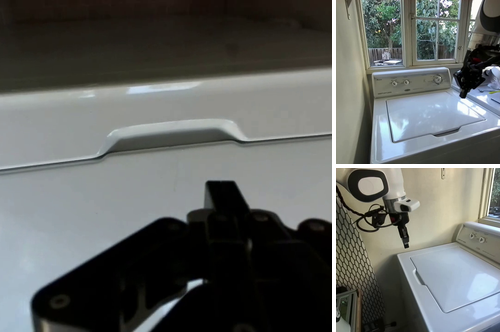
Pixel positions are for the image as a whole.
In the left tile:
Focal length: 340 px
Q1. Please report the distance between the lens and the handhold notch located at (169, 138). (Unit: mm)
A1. 375 mm

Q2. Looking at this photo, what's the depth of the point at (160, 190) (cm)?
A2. 39 cm

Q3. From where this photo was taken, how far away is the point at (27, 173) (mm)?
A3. 352 mm

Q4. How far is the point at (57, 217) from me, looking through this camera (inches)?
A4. 15 in

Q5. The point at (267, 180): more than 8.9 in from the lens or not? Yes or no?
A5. yes

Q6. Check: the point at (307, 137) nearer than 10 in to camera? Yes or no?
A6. no

